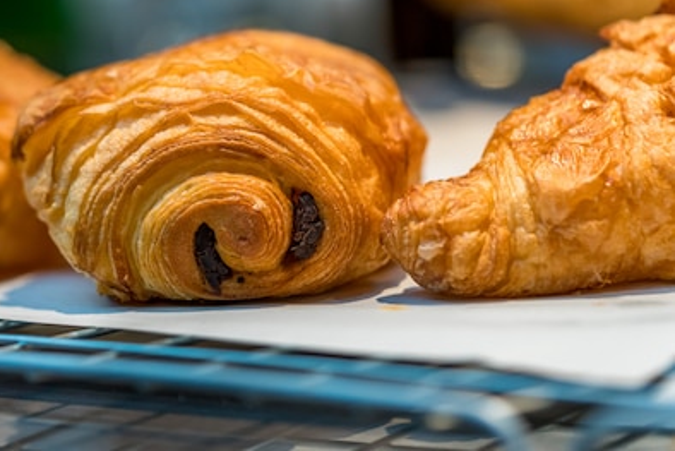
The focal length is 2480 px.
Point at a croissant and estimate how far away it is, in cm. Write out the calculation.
Pixel: (220, 167)
Opposite edges: (24, 180), (422, 150)
Span in the image = sqrt((422 - 24)^2 + (180 - 150)^2) = 399 px
Actual span ≈ 8.5 cm
Depth = focal length * actual span / span in the image = 2480 * 8.5 / 399 = 52.8 cm
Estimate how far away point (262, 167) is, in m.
0.52
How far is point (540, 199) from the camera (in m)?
0.51
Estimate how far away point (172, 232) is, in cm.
52.0
